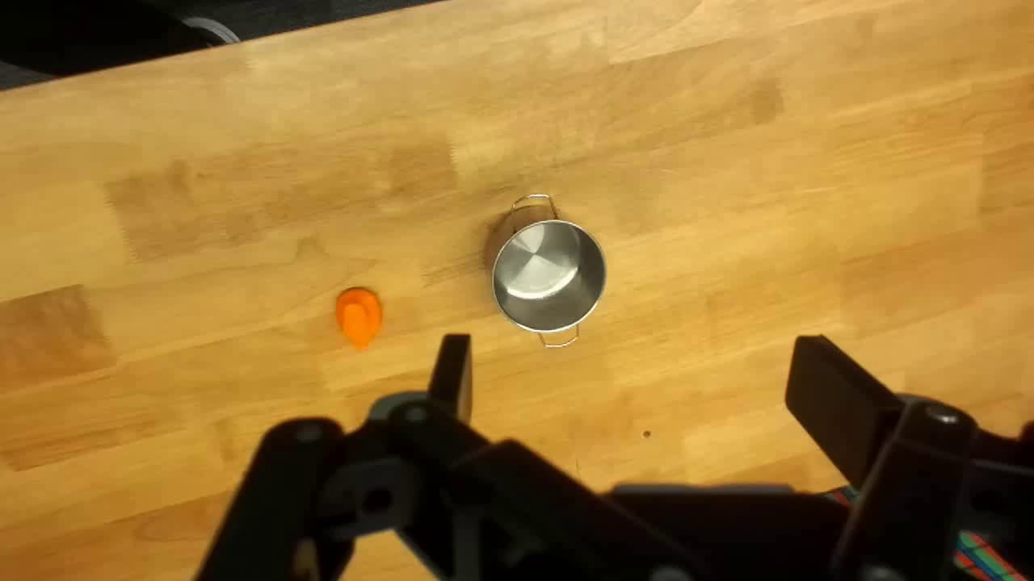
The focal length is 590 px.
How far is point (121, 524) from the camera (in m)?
0.573
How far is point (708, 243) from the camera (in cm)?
55.9
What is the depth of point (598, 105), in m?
0.497
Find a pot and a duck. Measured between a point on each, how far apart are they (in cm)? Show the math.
Pot: pixel (549, 279), depth ≈ 54.1 cm
Duck: pixel (358, 316), depth ≈ 49.4 cm
Difference across the image ≈ 16.5 cm
Depth difference = 54.1 - 49.4 = 4.7 cm
Distance = sqrt(difference across the image^2 + depth difference^2) = sqrt(16.5^2 + 4.7^2) = 17.2 cm
